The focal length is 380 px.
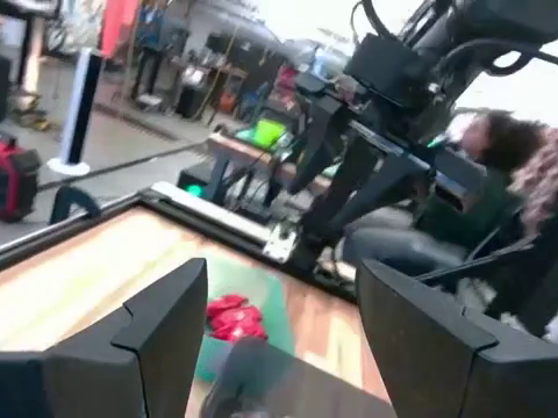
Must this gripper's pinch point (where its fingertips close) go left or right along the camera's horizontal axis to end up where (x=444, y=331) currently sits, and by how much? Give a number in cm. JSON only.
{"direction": "right", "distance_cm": 2.7}

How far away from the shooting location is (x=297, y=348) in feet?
1.829

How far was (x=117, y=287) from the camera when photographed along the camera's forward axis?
52.2 centimetres

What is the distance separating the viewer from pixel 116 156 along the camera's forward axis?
3486 mm

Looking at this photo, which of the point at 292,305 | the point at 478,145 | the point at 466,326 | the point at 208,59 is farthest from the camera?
the point at 208,59

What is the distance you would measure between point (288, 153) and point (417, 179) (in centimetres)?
162.2

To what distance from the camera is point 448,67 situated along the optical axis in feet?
1.006

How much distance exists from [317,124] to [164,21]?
5.404 meters

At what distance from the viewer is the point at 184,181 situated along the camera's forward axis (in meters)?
2.368

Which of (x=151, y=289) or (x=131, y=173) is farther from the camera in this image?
(x=131, y=173)

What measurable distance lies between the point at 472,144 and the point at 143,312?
2.166 m

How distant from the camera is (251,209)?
2.842m

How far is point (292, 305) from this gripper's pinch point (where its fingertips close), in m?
0.573

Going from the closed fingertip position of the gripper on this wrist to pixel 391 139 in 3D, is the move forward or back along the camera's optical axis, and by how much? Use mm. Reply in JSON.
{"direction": "forward", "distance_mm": 207}

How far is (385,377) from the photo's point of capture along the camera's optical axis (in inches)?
3.58

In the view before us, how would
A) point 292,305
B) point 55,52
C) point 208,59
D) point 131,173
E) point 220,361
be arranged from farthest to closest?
point 208,59 → point 55,52 → point 131,173 → point 292,305 → point 220,361

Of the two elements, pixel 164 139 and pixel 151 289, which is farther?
pixel 164 139

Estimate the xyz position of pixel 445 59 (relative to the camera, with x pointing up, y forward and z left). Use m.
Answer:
(0.116, 0.301, -0.129)

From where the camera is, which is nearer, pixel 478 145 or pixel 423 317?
pixel 423 317

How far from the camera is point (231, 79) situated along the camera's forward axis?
5015 mm

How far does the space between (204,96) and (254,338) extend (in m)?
5.176

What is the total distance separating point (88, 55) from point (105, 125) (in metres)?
1.845

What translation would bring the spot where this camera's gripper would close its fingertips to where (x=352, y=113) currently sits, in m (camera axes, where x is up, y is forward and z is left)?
(0.104, 0.225, -0.062)

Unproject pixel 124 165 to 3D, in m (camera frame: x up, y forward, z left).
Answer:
(0.402, 3.374, 1.421)

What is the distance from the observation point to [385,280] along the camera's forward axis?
9.1cm

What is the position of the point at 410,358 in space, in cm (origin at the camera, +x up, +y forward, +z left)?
(-3.1, 7.9, -2.7)

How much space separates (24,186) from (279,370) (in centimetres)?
201.9
